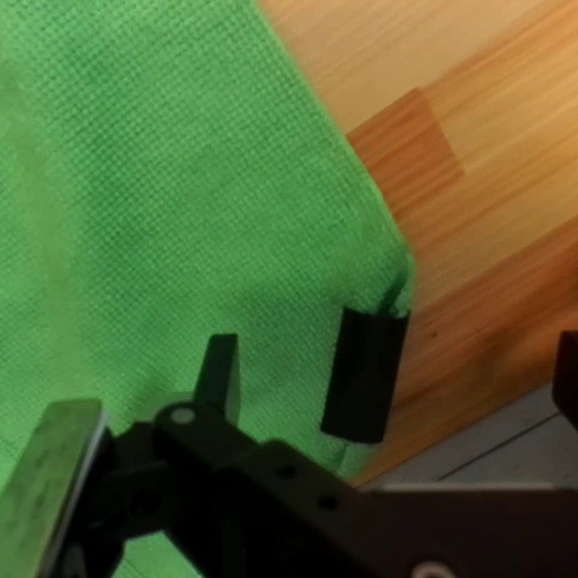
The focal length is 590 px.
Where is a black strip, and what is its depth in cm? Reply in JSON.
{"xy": [370, 339], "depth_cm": 18.6}
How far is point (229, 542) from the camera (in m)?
0.10
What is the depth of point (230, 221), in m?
0.18
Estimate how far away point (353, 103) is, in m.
0.17
